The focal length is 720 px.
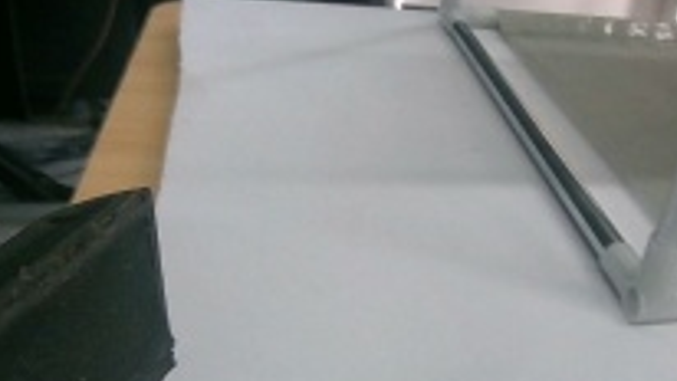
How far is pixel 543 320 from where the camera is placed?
0.641 feet

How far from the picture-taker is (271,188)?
24.8cm

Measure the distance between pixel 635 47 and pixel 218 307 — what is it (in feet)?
1.031

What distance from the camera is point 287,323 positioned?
0.192 metres

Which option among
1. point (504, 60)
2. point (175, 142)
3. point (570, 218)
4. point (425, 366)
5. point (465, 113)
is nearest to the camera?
point (425, 366)

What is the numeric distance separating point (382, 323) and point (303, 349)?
23 mm

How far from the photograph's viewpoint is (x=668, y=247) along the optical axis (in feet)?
0.620

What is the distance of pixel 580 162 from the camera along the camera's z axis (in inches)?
10.65

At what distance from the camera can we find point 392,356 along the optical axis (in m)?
0.182

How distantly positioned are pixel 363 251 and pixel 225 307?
0.152ft

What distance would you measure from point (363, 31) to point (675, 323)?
24.7 cm

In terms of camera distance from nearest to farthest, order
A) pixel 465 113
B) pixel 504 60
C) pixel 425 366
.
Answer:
pixel 425 366, pixel 465 113, pixel 504 60

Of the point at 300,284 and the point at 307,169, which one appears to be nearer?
the point at 300,284

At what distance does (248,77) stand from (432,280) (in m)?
0.158

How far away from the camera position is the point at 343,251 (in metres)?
0.220

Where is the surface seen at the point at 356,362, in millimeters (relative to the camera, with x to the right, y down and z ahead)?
(5, 43, 180)

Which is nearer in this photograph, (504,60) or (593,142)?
(593,142)

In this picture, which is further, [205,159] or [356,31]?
[356,31]

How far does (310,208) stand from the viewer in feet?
0.785

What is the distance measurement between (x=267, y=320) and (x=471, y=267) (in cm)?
6.4

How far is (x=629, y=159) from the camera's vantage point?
0.908 ft

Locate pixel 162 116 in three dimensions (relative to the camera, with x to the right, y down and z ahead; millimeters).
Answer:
(-69, -30, 300)

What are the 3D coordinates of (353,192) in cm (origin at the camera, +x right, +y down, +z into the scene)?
(0.6, 0.1, 24.9)
